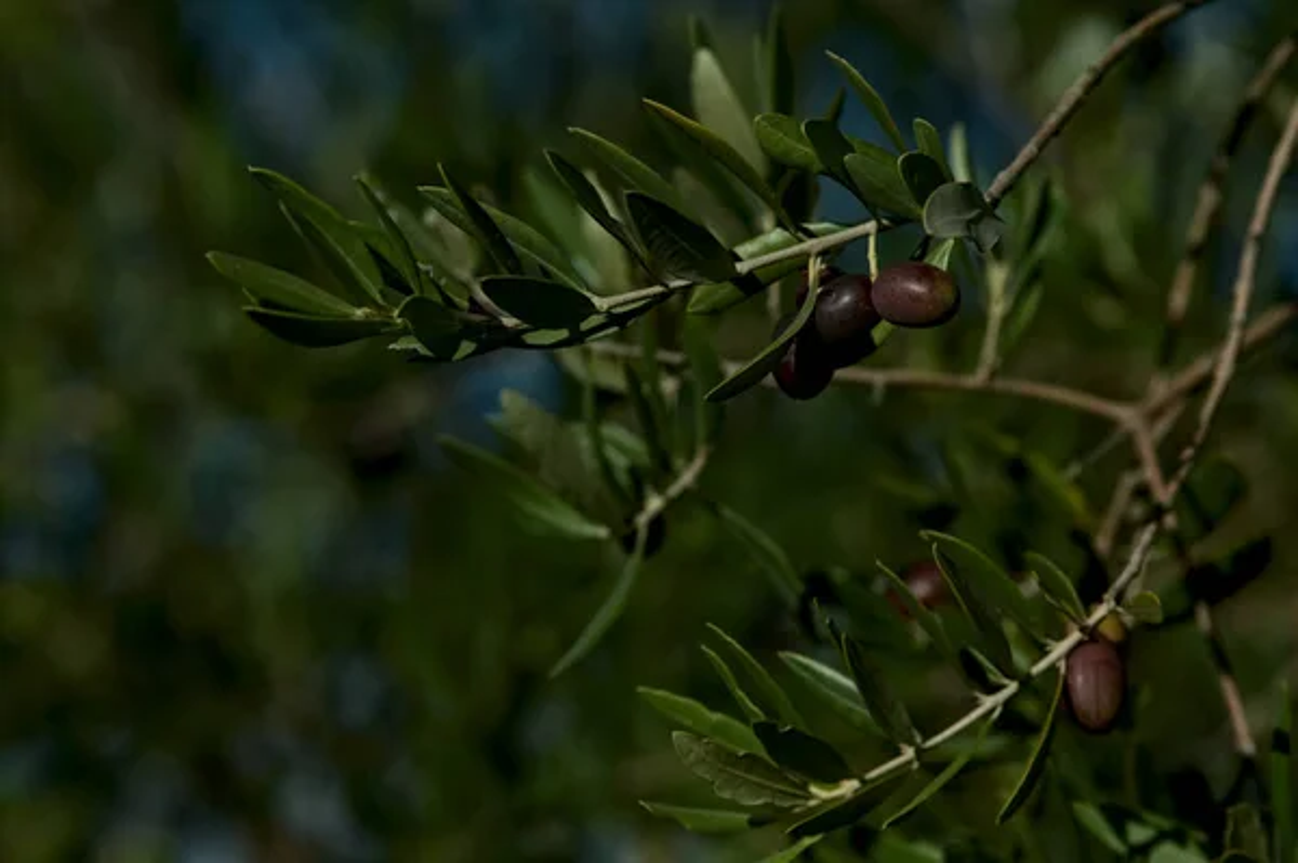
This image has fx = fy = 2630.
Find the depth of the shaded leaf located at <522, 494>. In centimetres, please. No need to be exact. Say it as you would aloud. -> Sixty-eight centimetres.
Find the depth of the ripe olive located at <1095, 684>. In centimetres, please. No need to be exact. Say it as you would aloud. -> Fifty-seven centimetres.
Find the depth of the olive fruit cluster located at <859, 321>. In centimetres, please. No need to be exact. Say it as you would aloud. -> Fifty-four centimetres.
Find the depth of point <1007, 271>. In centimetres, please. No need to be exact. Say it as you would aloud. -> Seventy-four centimetres.
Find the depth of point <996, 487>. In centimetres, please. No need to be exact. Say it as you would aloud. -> Seventy-four centimetres.
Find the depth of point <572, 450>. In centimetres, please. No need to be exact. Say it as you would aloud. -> Sixty-six centimetres.
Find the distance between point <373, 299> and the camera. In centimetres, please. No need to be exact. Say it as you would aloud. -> Fifty-seven centimetres.
